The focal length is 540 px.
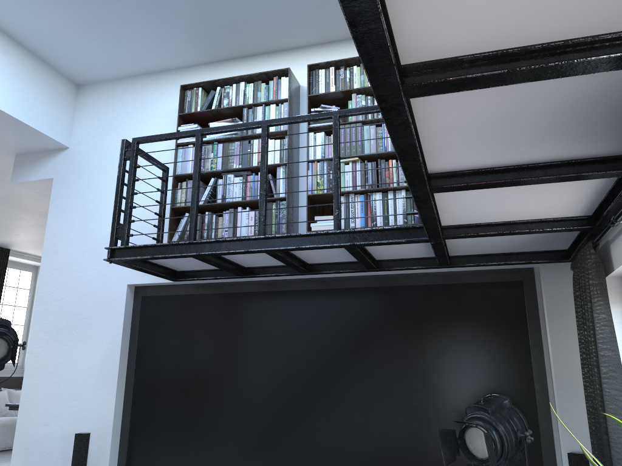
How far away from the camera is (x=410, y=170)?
207 centimetres

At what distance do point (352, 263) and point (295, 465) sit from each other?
1.57 metres

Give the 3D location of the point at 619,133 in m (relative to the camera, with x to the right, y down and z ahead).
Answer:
(1.11, -0.28, 1.93)

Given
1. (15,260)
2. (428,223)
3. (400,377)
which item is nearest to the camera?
(428,223)

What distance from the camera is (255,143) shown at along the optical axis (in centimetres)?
445

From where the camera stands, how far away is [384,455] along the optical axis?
3.86m

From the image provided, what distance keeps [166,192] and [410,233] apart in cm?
224

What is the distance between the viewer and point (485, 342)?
3878 millimetres

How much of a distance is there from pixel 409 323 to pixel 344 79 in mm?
2014

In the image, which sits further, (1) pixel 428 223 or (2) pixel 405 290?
(2) pixel 405 290

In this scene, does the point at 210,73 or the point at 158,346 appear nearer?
the point at 158,346

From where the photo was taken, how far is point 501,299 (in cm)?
393

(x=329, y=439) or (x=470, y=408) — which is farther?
(x=329, y=439)

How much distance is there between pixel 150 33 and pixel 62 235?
81.0 inches

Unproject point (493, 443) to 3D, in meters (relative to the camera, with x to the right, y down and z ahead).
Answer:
(0.95, 1.21, 2.81)

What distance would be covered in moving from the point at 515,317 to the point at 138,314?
10.2 feet

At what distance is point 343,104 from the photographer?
454cm

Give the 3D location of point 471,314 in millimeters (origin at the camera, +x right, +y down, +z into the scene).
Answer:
(1177, 760, 3958)

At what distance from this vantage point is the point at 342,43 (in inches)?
189

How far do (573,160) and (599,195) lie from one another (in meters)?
0.57

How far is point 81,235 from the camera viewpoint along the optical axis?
16.5ft

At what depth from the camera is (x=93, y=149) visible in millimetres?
5282

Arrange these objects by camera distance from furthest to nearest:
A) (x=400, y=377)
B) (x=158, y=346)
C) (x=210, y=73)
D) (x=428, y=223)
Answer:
1. (x=210, y=73)
2. (x=158, y=346)
3. (x=400, y=377)
4. (x=428, y=223)
